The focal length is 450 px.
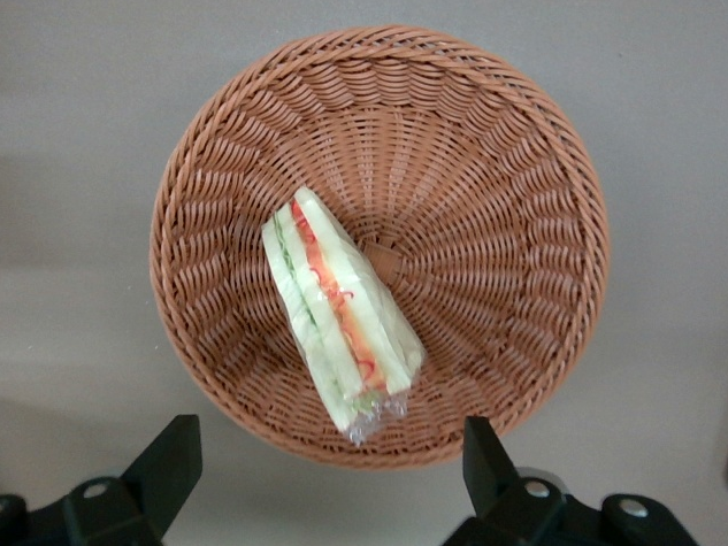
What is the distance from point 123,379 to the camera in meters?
0.371

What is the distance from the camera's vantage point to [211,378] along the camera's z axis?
308 millimetres

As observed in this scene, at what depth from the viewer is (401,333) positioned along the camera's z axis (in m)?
0.260

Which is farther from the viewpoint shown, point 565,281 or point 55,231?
point 55,231

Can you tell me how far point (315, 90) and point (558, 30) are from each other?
16.7 cm

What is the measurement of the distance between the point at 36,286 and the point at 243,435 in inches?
8.00

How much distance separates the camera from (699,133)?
12.20 inches

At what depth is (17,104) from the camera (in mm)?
315

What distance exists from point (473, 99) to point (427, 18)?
2.82 inches

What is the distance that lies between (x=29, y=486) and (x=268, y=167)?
36.9cm

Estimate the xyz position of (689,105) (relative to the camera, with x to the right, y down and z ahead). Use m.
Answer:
(0.224, -0.116, 0.305)

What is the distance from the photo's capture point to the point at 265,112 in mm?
276

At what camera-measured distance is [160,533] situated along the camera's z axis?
0.387 feet

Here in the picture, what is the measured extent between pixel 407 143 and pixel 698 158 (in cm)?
20.9

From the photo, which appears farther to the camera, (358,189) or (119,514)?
(358,189)

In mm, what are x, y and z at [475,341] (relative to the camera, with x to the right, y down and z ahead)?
(85, 53, 339)

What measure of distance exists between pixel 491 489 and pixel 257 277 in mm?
251

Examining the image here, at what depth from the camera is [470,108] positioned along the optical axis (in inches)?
10.95

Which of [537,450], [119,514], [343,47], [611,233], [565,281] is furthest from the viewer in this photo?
[537,450]

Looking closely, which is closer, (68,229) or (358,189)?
(358,189)

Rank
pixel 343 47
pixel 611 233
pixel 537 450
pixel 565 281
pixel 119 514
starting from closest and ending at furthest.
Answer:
pixel 119 514
pixel 343 47
pixel 565 281
pixel 611 233
pixel 537 450

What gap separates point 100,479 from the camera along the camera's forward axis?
0.351 feet

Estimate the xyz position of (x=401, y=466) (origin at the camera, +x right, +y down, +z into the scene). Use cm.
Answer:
(2.8, 14.2, 32.3)
